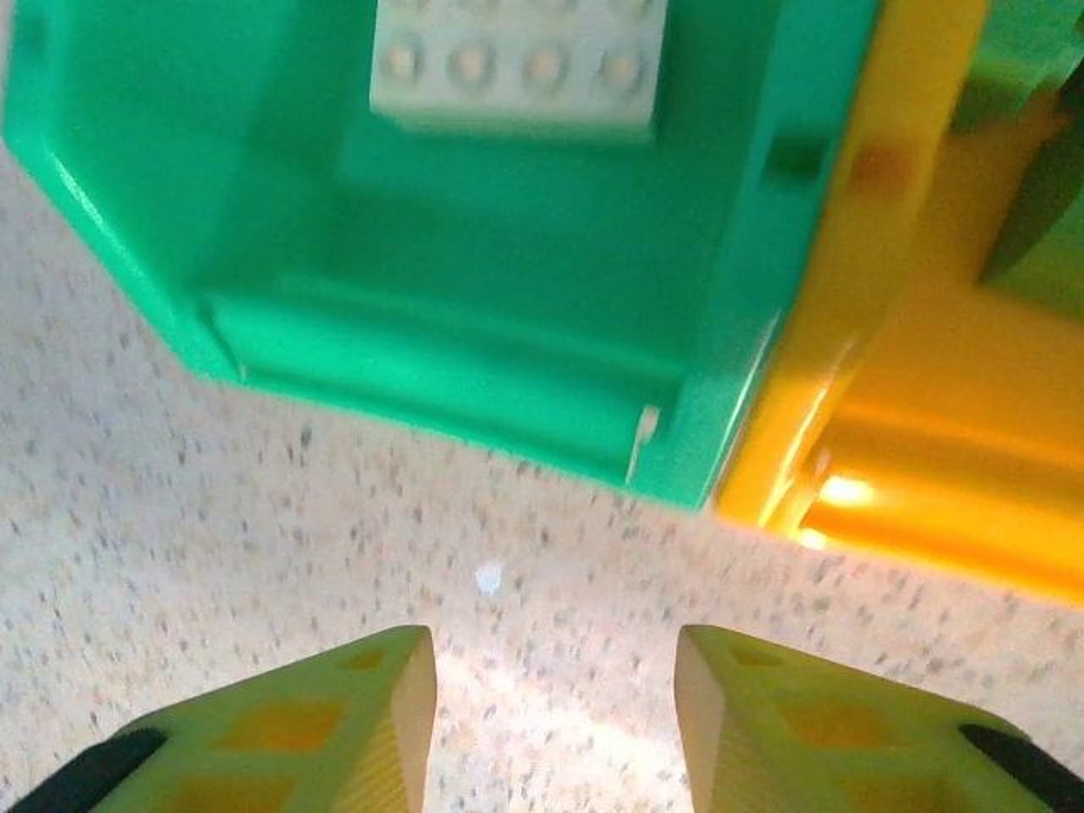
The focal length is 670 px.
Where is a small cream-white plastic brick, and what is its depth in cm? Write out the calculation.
Location: (566, 68)
Opposite edges: (373, 59), (657, 70)
Span in the image = sqrt((657 - 373)^2 + (70 - 59)^2) = 284 px
Physical span ≈ 6.2 cm
Depth = focal length * physical span / span in the image = 670 * 6.2 / 284 = 14.6 cm
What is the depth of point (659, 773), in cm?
17.1
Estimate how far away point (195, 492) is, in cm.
19.2
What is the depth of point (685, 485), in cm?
12.4
